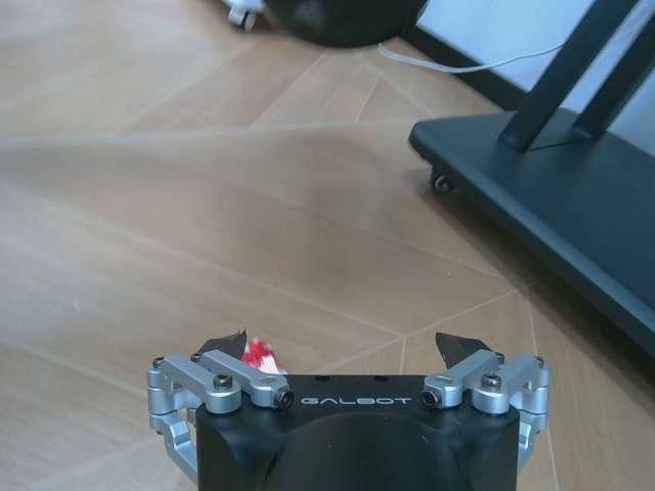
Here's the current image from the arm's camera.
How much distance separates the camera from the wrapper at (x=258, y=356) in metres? 0.30 m
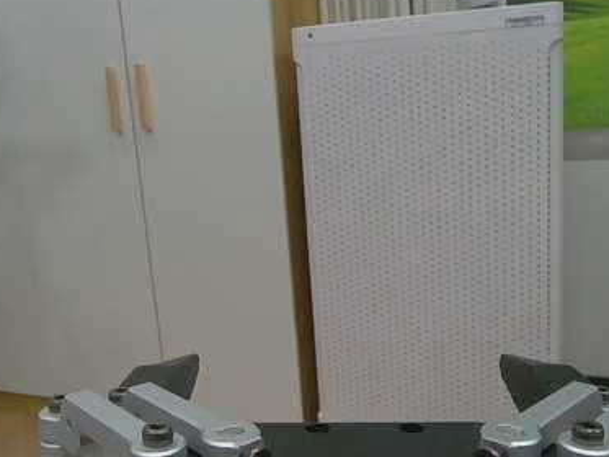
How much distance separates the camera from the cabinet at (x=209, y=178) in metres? 1.59 m
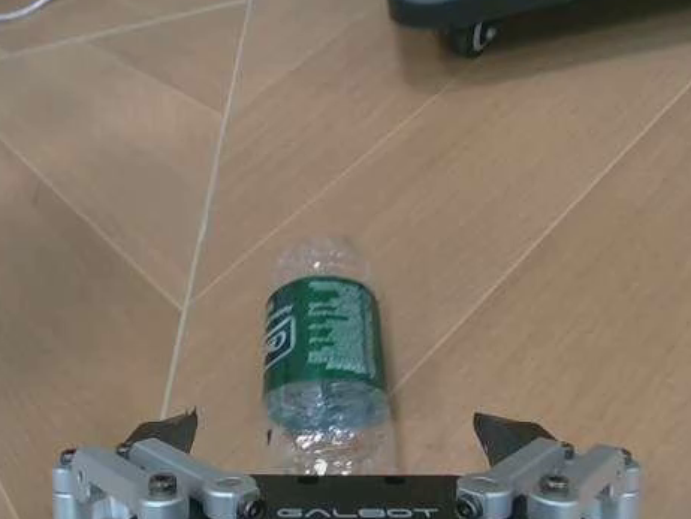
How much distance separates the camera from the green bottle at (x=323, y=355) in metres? 0.26 m
